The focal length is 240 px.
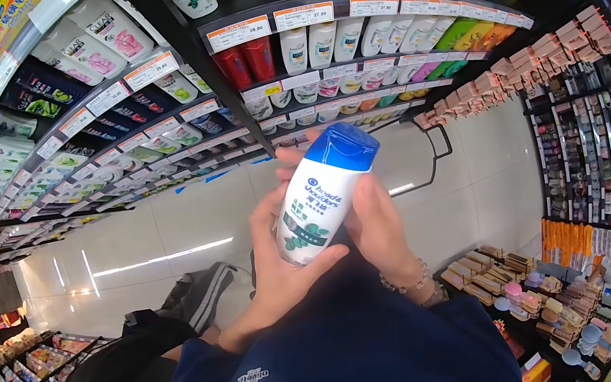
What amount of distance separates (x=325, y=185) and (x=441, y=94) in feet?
3.62

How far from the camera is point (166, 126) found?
1.712 feet

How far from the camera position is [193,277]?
1.51 metres

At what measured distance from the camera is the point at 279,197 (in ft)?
0.76

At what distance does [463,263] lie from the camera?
135.7cm

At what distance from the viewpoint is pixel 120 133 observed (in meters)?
0.47

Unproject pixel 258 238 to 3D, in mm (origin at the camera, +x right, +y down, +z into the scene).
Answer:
(-47, 47, 235)

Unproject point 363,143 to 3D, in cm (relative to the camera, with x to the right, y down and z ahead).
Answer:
(4.3, -3.5, 17.6)

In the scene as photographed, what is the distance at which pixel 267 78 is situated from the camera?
522 mm

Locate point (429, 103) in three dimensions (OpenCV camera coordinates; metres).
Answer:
(0.664, -0.462, 1.105)

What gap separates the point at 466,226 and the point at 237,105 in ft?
6.02

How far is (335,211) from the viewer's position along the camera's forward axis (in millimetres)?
201

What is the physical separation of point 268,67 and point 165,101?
0.25 meters

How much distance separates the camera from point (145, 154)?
697 millimetres

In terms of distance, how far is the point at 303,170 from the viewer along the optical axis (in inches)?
7.93

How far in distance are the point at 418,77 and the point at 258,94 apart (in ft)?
1.99
